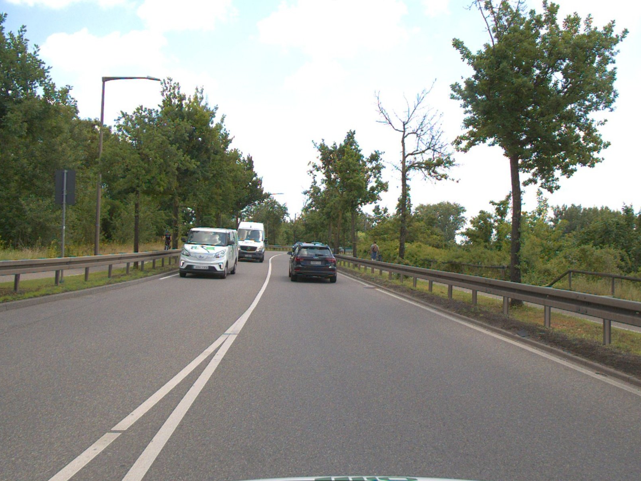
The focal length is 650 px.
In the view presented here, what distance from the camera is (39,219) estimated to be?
29.4 m

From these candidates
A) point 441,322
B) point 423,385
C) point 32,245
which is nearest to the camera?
point 423,385

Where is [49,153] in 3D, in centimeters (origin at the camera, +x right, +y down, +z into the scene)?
(-1295, -396, 3114)

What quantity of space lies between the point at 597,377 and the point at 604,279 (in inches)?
426

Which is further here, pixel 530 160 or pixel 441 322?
pixel 530 160

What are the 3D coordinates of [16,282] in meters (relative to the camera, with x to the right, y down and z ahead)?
(-8.14, 1.08, 17.48)

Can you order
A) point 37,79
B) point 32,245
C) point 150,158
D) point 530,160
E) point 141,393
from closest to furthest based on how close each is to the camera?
point 141,393, point 37,79, point 530,160, point 150,158, point 32,245

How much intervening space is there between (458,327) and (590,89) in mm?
5422

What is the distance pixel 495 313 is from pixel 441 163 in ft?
44.9

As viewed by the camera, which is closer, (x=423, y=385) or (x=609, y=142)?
(x=423, y=385)

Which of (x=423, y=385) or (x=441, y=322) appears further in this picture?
(x=441, y=322)

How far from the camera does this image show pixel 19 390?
21.4 ft

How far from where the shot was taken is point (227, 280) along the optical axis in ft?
77.4

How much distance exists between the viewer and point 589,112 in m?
14.5

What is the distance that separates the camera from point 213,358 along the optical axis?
8268 mm

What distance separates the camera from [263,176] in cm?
7458

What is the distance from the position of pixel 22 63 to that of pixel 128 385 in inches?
377

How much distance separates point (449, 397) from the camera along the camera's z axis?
21.2ft

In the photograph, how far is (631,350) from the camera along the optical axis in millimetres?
8659

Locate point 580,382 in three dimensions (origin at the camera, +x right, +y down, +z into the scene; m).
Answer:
(2.92, 1.52, 7.22)

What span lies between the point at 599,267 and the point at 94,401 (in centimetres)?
1712

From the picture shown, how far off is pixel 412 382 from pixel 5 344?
19.2 feet

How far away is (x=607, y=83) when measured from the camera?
12.8 m
